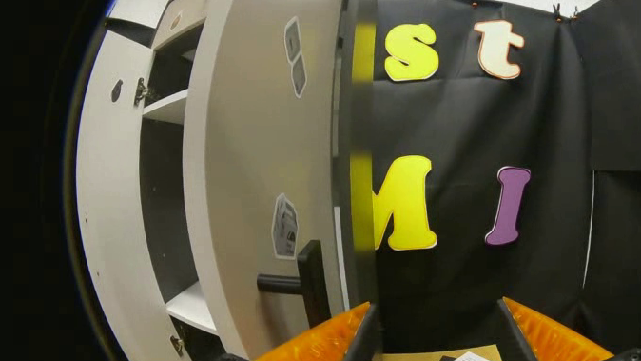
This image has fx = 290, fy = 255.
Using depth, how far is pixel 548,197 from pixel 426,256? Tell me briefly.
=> About 18.8 in.
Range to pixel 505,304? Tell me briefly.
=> Around 4.3 in.
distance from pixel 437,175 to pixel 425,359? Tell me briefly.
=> approx 24.7 in
